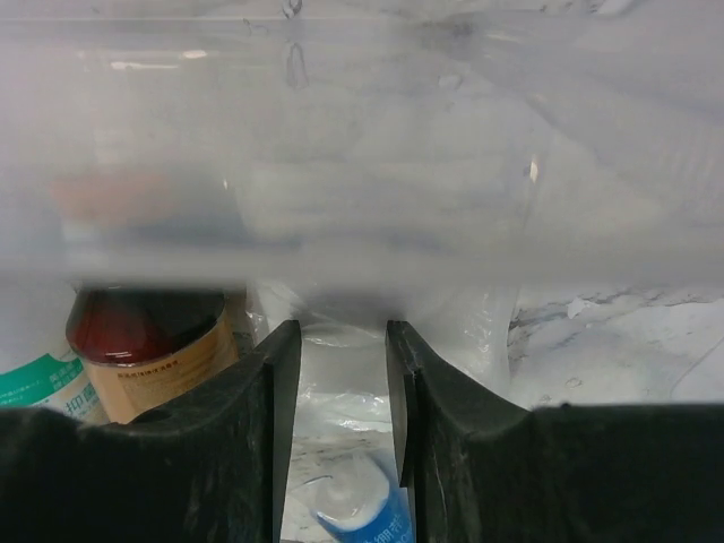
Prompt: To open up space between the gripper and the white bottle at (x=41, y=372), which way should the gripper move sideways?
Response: Right

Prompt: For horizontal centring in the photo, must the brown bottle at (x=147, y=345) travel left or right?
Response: Right

